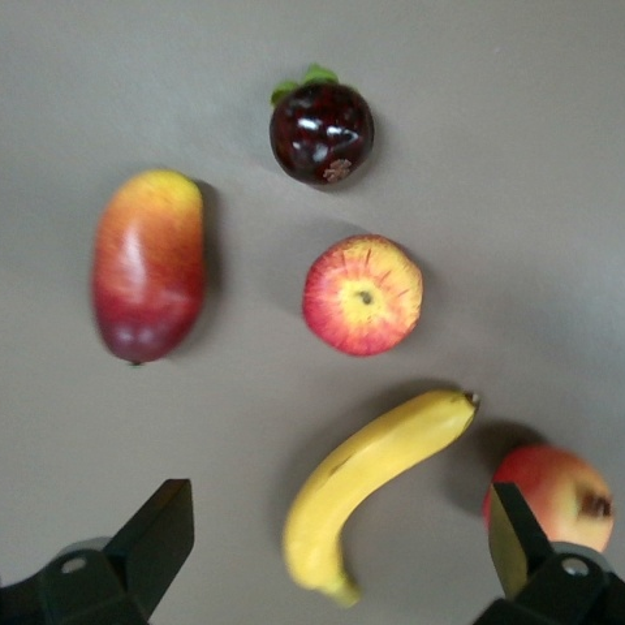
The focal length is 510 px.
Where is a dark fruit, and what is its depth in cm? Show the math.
Pixel: (320, 123)
Endpoints: (277, 88), (356, 167)
Apparent span = √((356 − 277)² + (167 − 88)²) = 112 px
Real span ≈ 6.6 cm
Depth = focal length × real span ÷ apparent span = 510 × 6.6 ÷ 112 = 30.1 cm
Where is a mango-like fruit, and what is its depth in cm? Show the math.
Pixel: (150, 270)
Endpoints: (148, 171), (148, 361)
Apparent span = 361 − 171 = 190 px
Real span ≈ 11.6 cm
Depth = focal length × real span ÷ apparent span = 510 × 11.6 ÷ 190 = 31.1 cm
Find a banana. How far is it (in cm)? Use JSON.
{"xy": [425, 423], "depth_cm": 32.6}
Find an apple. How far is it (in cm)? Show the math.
Pixel: (363, 285)
Endpoints: (321, 337), (405, 254)
Apparent span = √((405 − 321)² + (337 − 254)²) = 118 px
Real span ≈ 6.7 cm
Depth = focal length × real span ÷ apparent span = 510 × 6.7 ÷ 118 = 29.0 cm
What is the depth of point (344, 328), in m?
0.285
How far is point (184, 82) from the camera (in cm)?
31.9
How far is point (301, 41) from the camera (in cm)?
31.3
